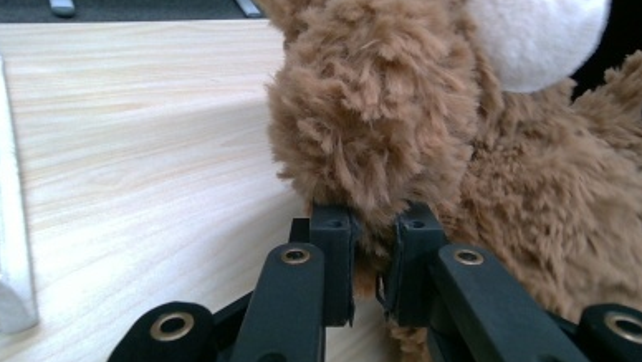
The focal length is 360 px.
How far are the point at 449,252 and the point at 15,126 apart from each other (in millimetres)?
265

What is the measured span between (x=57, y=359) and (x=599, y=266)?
0.213 metres

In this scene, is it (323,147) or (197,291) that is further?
(197,291)

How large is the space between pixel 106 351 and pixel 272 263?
13.7 centimetres

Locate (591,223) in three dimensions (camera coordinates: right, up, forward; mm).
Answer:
(92, -15, 119)

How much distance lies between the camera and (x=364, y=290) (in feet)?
0.331

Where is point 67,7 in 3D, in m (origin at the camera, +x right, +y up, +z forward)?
(-0.917, 0.628, 1.313)

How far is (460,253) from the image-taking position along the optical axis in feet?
0.247

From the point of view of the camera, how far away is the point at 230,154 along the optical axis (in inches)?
10.19

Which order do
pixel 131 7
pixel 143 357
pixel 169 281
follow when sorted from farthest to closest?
1. pixel 131 7
2. pixel 169 281
3. pixel 143 357

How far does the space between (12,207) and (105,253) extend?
5.3 centimetres

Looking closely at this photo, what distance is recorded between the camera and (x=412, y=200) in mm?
96

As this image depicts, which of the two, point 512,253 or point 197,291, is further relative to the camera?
point 197,291

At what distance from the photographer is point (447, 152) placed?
93 millimetres

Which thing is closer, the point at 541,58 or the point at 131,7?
the point at 541,58

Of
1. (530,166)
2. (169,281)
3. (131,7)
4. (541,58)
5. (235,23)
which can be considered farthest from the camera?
(131,7)

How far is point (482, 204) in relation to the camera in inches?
5.40

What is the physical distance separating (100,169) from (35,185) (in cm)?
3.2

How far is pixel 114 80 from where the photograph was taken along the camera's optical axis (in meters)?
0.275

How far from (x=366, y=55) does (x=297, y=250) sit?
50mm

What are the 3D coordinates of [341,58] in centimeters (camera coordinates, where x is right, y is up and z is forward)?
(0.5, 3.1, 9.1)

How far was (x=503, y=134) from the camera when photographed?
0.474 feet

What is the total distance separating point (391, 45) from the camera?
8.6 centimetres
